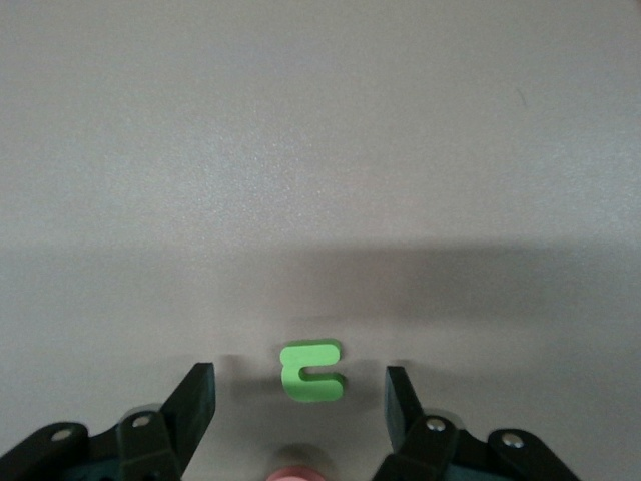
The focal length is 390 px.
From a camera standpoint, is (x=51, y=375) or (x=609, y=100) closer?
(x=609, y=100)

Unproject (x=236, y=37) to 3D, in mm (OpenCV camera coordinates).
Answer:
(-36, -87, 162)

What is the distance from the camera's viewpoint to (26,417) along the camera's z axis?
0.570ft

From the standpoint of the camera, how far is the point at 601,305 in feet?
0.504

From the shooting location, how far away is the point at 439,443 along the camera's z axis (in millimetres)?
103

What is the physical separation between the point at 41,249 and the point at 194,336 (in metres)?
0.079

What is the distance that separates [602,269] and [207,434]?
178mm

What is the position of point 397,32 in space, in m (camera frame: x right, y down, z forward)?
(0.030, -0.086, 0.157)

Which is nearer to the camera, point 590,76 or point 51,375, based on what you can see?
point 590,76

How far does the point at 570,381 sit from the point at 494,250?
0.201ft

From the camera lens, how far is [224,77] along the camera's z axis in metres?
0.163

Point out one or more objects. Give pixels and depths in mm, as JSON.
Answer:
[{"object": "green letter", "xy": [292, 374], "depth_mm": 157}]

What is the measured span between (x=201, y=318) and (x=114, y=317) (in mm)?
39

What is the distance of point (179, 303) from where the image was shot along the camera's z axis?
16.7 centimetres

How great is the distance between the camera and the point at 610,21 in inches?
5.92

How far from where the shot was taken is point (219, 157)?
16.4 centimetres

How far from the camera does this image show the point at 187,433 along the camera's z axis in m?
0.126
